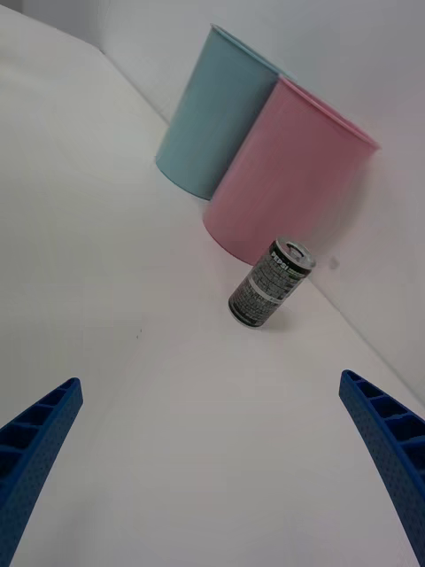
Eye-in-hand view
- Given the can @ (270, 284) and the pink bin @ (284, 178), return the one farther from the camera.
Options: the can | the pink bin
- the pink bin
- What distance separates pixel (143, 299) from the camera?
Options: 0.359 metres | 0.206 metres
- 0.359 metres
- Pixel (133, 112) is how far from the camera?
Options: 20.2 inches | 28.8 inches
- 28.8 inches
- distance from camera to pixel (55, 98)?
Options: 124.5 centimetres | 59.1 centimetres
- 59.1 centimetres
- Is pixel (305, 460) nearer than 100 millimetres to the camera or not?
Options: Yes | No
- No
